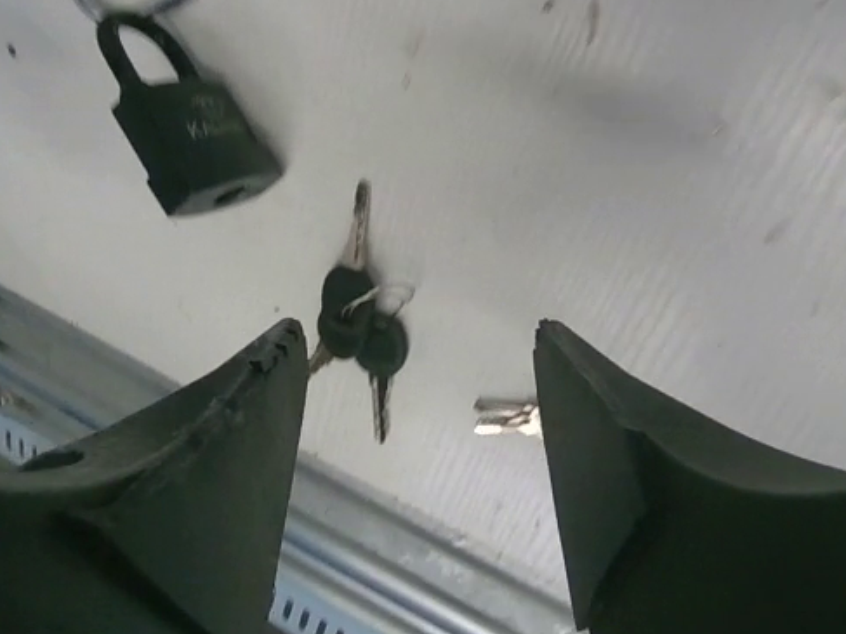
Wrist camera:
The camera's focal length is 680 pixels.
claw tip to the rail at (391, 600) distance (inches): 10.2
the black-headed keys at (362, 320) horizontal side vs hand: left
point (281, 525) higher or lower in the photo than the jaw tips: lower
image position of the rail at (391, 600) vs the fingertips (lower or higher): lower
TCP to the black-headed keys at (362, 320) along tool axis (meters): 0.080
